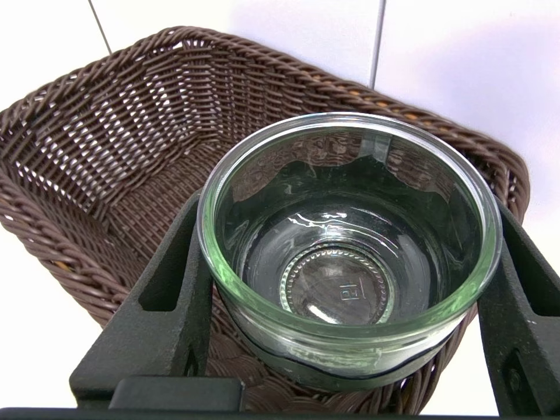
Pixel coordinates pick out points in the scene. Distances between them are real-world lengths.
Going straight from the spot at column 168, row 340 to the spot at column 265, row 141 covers 0.067 metres.
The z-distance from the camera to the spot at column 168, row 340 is 0.077 metres.
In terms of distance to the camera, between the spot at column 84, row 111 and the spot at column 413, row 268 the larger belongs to the spot at column 84, row 111.
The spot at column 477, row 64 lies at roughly 0.198 metres from the camera.
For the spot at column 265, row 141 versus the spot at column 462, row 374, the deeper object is the spot at column 462, row 374.
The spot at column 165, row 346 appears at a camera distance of 0.075 metres.
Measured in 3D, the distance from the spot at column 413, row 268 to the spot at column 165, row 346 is 0.088 metres.
